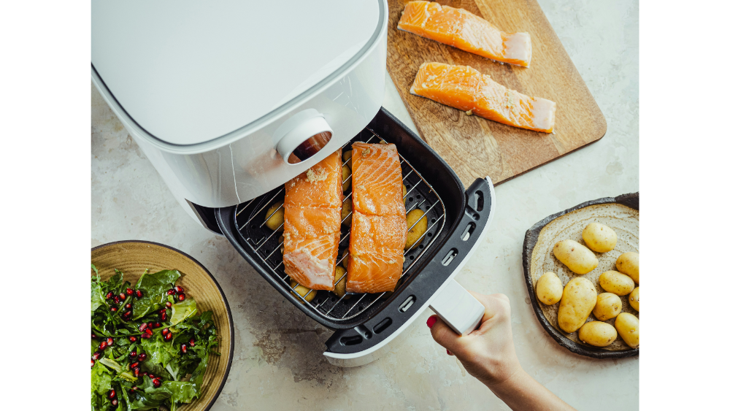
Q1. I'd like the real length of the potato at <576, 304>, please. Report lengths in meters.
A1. Around 0.067 m long.

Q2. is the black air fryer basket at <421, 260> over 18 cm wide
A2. yes

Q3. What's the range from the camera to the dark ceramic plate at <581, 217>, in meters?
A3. 0.644 m, roughly.

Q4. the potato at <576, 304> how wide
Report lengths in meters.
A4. Approximately 0.038 m.

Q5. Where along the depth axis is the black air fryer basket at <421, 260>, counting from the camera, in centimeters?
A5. 51.9 cm or so.

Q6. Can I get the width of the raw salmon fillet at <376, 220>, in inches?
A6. Approximately 2.1 in.

